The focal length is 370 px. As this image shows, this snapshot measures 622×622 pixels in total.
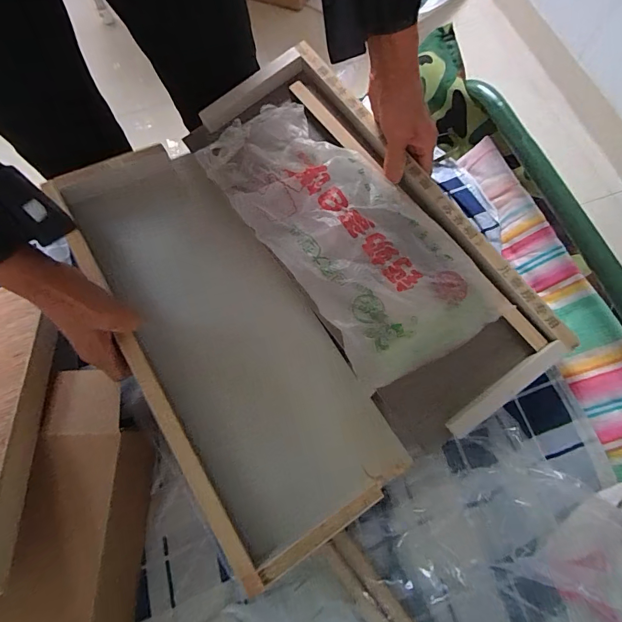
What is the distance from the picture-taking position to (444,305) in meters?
0.392

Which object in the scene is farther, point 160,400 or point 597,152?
point 597,152

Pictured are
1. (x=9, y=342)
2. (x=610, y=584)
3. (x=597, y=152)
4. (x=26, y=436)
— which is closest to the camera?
(x=610, y=584)

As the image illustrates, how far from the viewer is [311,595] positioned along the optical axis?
39.0 cm

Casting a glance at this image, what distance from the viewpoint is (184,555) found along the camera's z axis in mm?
422

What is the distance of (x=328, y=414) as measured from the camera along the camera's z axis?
1.401 feet

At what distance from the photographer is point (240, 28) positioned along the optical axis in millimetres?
531

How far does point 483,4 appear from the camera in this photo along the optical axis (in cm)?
148.7

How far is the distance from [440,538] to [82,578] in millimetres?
356

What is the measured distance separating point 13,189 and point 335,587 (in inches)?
19.19

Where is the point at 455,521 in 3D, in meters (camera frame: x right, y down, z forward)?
(0.160, 0.233, 0.415)

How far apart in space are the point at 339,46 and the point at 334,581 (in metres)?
0.545

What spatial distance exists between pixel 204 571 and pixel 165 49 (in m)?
0.666

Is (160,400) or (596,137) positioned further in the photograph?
(596,137)

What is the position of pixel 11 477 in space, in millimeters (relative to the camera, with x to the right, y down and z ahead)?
(-268, 149, 336)

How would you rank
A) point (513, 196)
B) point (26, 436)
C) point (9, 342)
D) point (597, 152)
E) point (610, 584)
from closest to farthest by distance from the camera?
point (610, 584)
point (26, 436)
point (9, 342)
point (513, 196)
point (597, 152)

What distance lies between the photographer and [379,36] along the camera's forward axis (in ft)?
1.248

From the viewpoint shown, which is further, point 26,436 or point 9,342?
point 9,342

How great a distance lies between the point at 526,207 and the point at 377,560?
46.6 cm

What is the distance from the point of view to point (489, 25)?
1.489 m

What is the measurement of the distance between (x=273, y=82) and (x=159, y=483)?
20.98 inches

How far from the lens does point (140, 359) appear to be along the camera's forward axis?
0.395 m

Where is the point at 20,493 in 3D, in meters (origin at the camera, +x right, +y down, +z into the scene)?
(-0.262, 0.165, 0.338)
